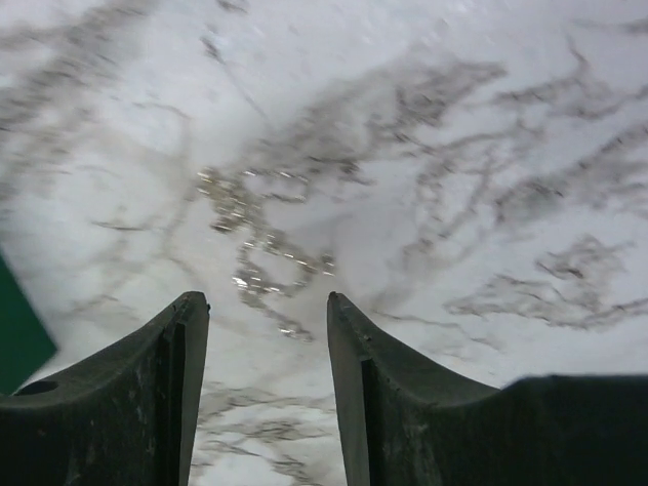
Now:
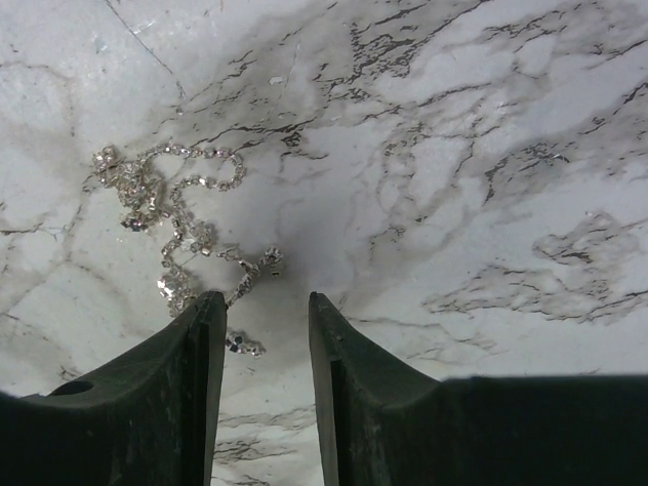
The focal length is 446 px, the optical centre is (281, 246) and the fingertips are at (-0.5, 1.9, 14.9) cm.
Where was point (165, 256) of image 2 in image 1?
[241, 254]
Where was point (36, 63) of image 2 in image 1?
[167, 105]
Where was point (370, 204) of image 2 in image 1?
[406, 221]
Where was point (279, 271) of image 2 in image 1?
[331, 271]
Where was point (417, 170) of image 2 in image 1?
[443, 196]
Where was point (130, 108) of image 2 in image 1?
[230, 140]
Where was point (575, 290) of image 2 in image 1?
[570, 301]
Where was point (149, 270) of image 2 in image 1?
[227, 265]
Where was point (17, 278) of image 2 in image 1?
[122, 266]
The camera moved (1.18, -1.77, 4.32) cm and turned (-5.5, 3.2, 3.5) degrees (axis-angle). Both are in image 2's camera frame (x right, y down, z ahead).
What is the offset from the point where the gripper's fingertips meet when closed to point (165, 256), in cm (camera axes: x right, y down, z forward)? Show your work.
Same point in image 1: (241, 254)
Lens distortion: small
Without the rotation = (241, 254) rotated by (5.5, -3.2, -3.5) degrees = (215, 214)
Shift in x = 215 - 165 = 50 px
Pixels from centre = 215 - 281 = -66 px
Depth = (focal length * move right - pixels from centre * move ahead) / shift = (446 * 1.18 - (-66) * 4.32) / 50 = (526.28 - (-285.12)) / 50 = 811.4 / 50 = 16.2 cm
Right of the camera = (x - centre x) * depth / focal length = (165 - 281) * 16.2 / 446 = -4.2 cm
Down from the camera = (y - centre y) * depth / focal length = (256 - 246) * 16.2 / 446 = 0.4 cm
Offset = (right, down, depth) - fingertips = (-4.2, 0.4, 16.2) - (-0.5, 1.9, 14.9) = (-3.7, -1.5, 1.3) cm
Would the fingertips close on that exact spot? no
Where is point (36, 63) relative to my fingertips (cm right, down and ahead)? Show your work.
Same point in image 1: (167, 105)
Lens distortion: small
Without the rotation = (167, 105) rotated by (5.5, -3.2, -3.5) degrees = (125, 62)
Shift in x = 125 - 36 = 89 px
Pixels from centre = 125 - 281 = -156 px
Depth = (focal length * move right - pixels from centre * move ahead) / shift = (446 * 1.18 - (-156) * 4.32) / 89 = (526.28 - (-673.92)) / 89 = 1200.2 / 89 = 13.5 cm
Right of the camera = (x - centre x) * depth / focal length = (36 - 281) * 13.5 / 446 = -7.4 cm
Down from the camera = (y - centre y) * depth / focal length = (63 - 246) * 13.5 / 446 = -5.5 cm
Offset = (right, down, depth) - fingertips = (-7.4, -5.5, 13.5) - (-0.5, 1.9, 14.9) = (-6.9, -7.4, -1.4) cm
Would the fingertips close on that exact spot? no
